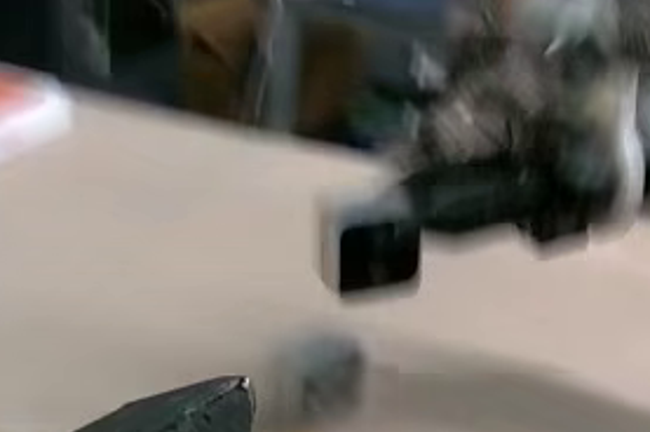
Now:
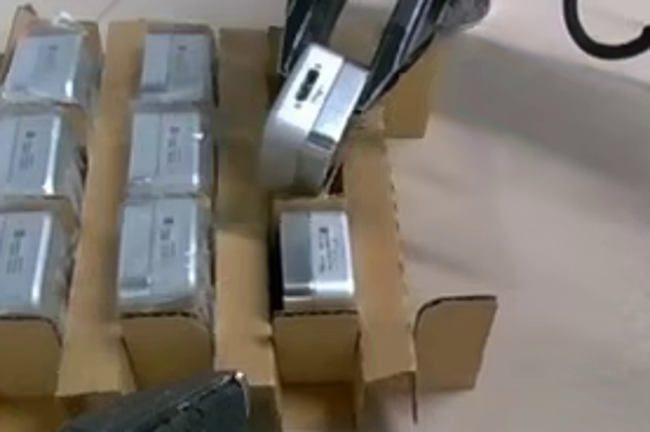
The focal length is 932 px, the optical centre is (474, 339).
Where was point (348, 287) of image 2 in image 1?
out of view
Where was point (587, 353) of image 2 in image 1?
out of view
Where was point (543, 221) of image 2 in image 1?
out of view
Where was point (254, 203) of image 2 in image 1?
out of view
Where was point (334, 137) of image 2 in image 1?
out of view
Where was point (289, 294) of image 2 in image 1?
out of view
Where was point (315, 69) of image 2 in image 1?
out of view
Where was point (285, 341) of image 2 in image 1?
out of view
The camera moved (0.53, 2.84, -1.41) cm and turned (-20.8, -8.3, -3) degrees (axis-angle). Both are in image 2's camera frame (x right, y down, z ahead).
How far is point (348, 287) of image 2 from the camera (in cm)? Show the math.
Same point in image 1: out of view, so can't triangulate
Depth ≈ 27.4 cm
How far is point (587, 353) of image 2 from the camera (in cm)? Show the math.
Same point in image 1: out of view, so can't triangulate
Depth ≈ 34.9 cm
